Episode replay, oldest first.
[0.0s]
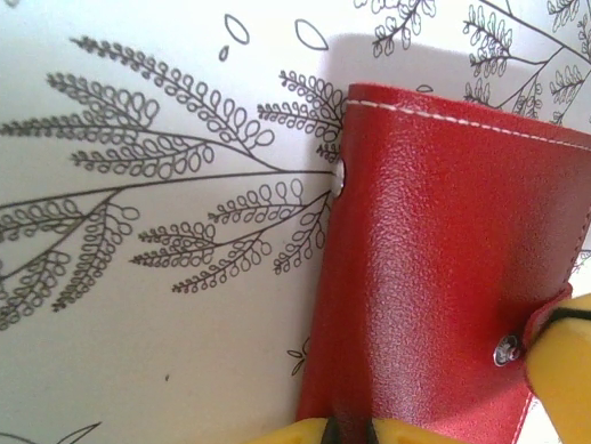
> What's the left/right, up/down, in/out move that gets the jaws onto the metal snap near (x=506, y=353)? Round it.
right by 4 centimetres, then up by 0 centimetres, then forward by 2 centimetres
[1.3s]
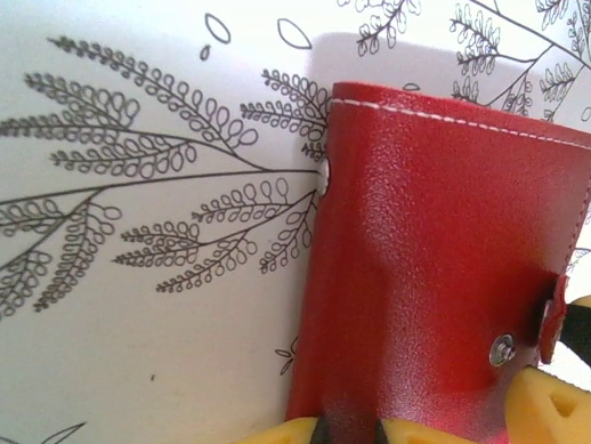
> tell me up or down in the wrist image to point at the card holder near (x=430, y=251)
up
